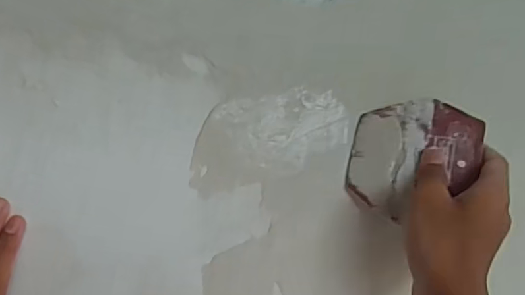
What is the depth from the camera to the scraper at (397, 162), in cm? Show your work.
Edge pixels: (348, 158), (483, 158)
Real size across the line of sight ≈ 10.4 cm
Apparent size = 483 - 348 = 135 px
Focal length ≈ 530 px
Depth = focal length * real size / apparent size = 530 * 10.4 / 135 = 40.8 cm
